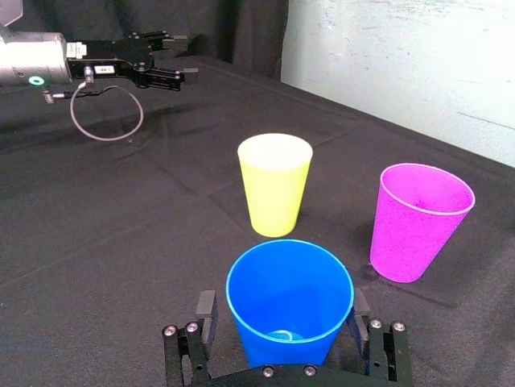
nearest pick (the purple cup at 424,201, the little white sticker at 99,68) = the purple cup
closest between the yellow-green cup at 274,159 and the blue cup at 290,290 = the blue cup
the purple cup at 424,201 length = 4 inches
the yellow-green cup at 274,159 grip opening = 2 inches
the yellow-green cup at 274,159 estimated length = 4 inches
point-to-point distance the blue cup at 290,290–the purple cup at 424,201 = 6 inches
